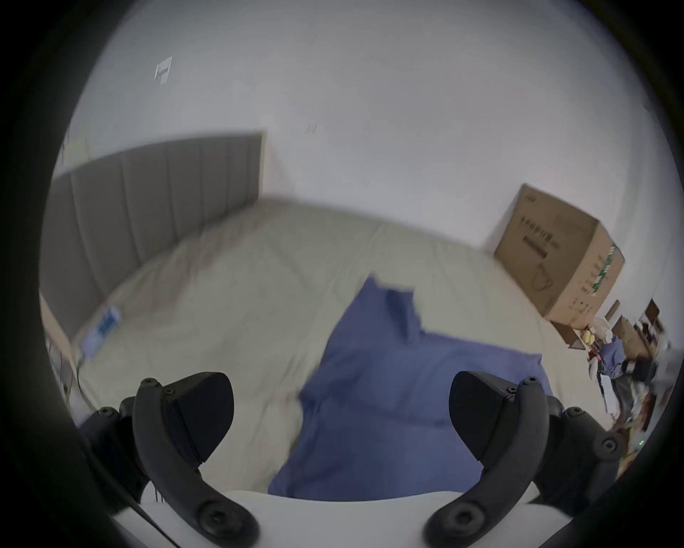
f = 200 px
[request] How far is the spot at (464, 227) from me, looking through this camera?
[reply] 40.9 in, roughly.
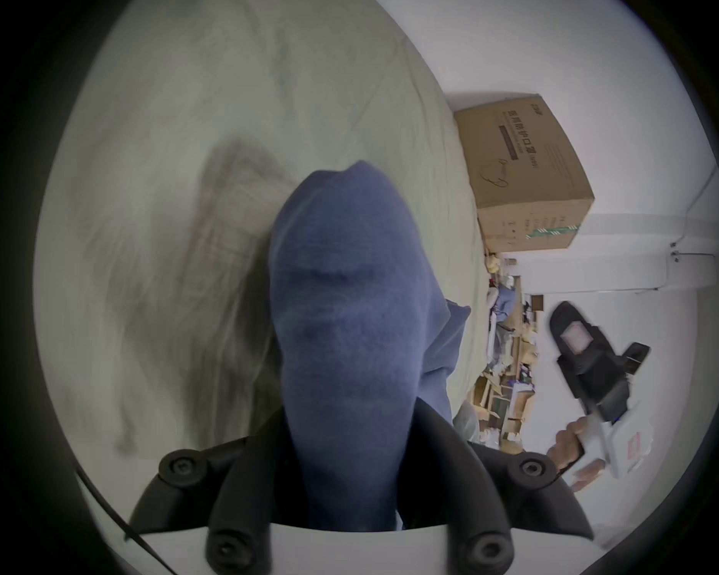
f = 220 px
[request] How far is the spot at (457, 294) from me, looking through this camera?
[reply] 13.1 in, roughly.
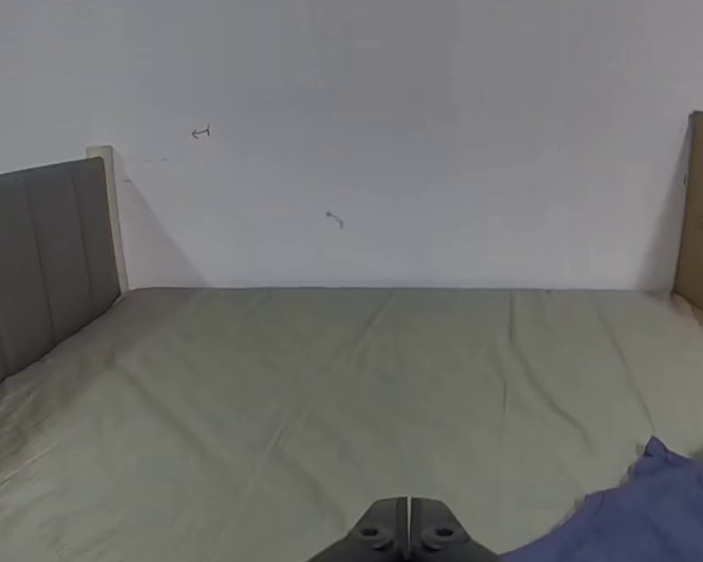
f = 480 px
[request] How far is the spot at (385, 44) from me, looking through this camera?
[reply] 41.0 in, roughly.
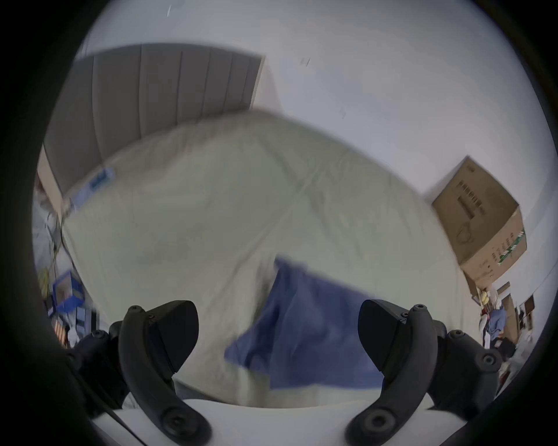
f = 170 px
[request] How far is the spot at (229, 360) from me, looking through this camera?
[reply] 6.1 in, roughly.
